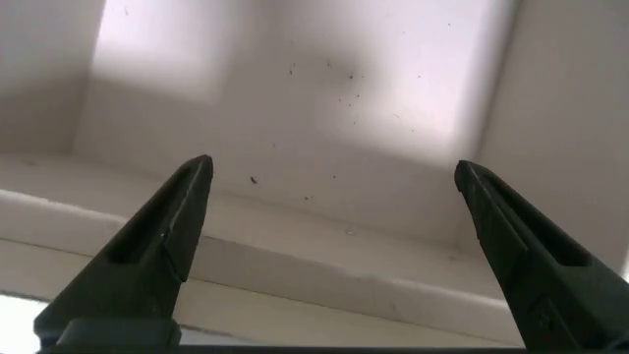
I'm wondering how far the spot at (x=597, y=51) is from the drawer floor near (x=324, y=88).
17.8 cm
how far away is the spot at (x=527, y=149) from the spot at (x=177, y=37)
27.3 cm
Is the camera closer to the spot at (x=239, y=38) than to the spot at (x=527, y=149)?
no
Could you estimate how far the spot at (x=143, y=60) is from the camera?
24.8 cm
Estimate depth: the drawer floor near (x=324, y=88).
27.1 cm
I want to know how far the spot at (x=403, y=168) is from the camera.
28.3 cm
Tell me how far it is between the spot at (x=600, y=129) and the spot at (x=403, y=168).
13.6 cm
